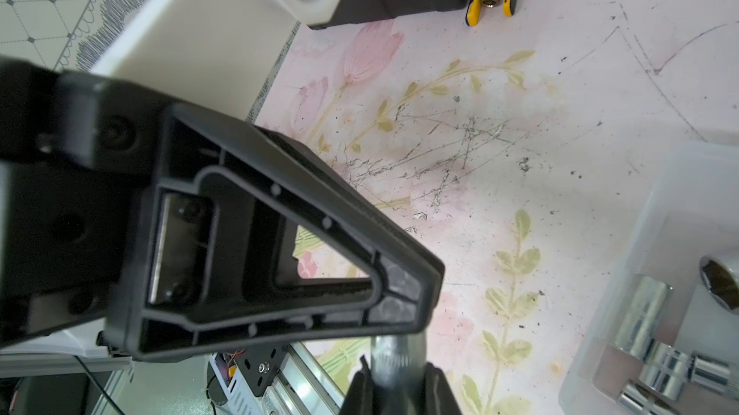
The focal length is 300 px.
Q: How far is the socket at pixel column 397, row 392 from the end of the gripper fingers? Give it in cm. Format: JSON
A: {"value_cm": 1.3}
